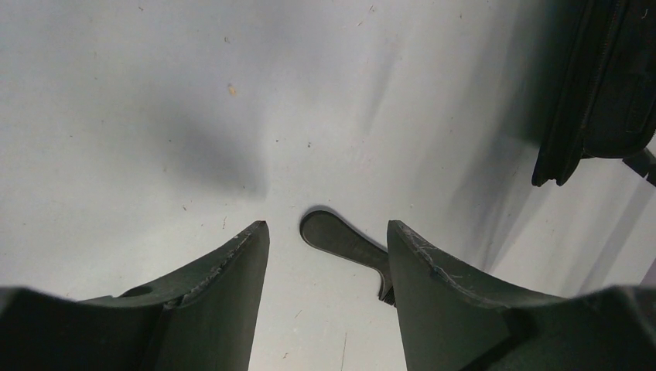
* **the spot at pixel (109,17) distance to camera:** 109 millimetres
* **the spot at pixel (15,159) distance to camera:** 109 millimetres
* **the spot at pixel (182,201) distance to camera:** 142 millimetres
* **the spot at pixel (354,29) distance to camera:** 155 millimetres
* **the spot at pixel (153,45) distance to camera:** 118 millimetres
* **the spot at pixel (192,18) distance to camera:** 121 millimetres
